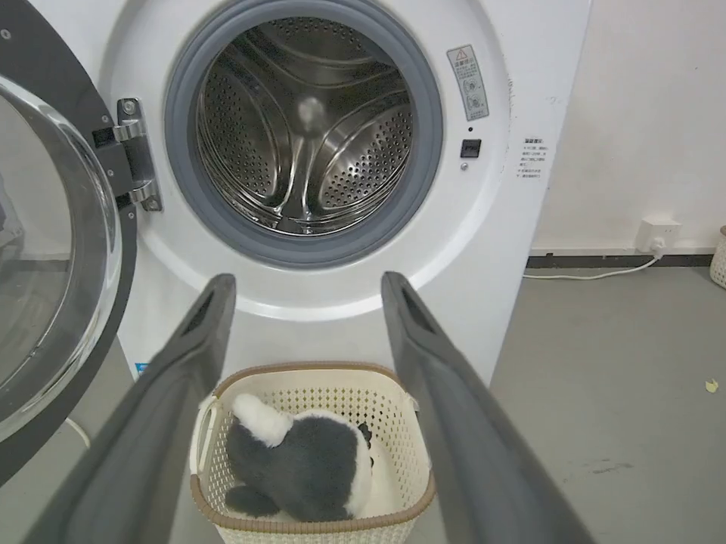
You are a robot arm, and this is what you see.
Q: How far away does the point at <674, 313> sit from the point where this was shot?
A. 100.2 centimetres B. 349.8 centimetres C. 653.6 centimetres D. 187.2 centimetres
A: A.
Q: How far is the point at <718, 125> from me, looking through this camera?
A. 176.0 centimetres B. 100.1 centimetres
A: B.
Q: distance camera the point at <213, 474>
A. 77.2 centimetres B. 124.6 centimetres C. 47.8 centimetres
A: C.
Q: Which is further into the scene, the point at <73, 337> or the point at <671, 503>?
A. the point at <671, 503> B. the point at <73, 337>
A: A.
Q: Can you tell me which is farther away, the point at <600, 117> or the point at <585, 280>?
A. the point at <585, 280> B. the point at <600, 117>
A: A.
